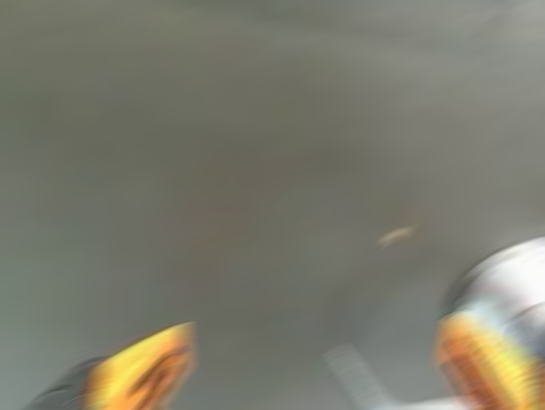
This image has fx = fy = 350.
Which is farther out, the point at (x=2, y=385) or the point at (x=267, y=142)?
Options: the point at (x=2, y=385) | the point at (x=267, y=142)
the point at (x=2, y=385)
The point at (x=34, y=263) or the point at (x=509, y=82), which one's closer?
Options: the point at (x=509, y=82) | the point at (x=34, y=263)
the point at (x=509, y=82)
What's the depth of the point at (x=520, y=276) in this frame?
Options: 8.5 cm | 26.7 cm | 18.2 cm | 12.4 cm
18.2 cm
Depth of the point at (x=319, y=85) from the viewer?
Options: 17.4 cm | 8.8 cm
17.4 cm
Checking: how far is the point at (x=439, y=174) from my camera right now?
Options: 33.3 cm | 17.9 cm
17.9 cm
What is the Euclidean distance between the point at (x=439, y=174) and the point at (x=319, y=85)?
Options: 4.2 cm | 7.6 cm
7.6 cm
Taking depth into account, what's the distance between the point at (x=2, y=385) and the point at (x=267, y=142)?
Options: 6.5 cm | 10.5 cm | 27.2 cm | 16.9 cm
27.2 cm
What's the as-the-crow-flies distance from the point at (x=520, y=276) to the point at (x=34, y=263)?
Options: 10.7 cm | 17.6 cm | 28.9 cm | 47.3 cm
28.9 cm
